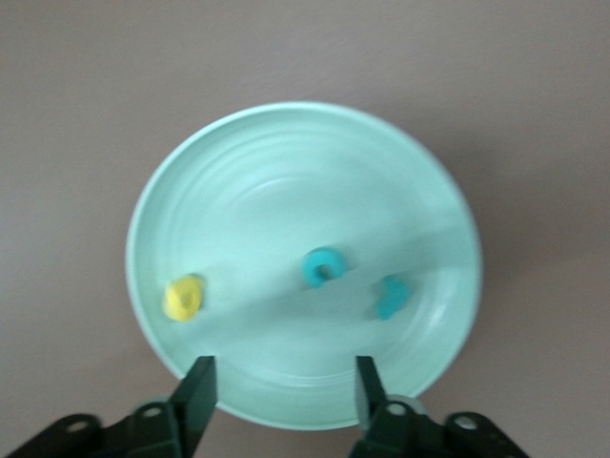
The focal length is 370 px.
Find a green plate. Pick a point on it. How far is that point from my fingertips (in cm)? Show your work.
Where the fingertips would meet: at (284, 372), depth ≈ 16.4 cm
Green plate: at (305, 153), depth ≈ 20.1 cm
Forward = object depth - fingertip depth = 20.1 - 16.4 = 3.7 cm
Right of the fingertips ≈ 0.9 cm
Down from the fingertips ≈ -10.6 cm
Straight-line distance = √(forward² + right² + down²) = √(3.7² + 0.9² + (-10.6)²) = 11.3 cm
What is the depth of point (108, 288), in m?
0.243
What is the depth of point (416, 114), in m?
0.202
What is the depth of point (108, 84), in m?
0.209
